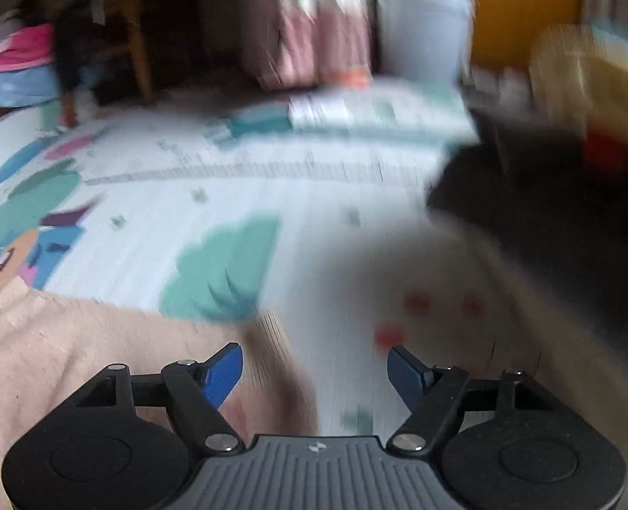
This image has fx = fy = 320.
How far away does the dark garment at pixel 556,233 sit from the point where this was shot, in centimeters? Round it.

Roughly 14 cm

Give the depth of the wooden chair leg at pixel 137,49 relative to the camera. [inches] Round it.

Roughly 27 in

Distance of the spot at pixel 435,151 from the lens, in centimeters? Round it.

Roughly 45 cm

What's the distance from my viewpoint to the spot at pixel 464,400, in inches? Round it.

Roughly 3 in

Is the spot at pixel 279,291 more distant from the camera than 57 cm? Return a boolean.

False

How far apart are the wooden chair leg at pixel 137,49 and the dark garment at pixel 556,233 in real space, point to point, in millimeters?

Roughly 1051 mm

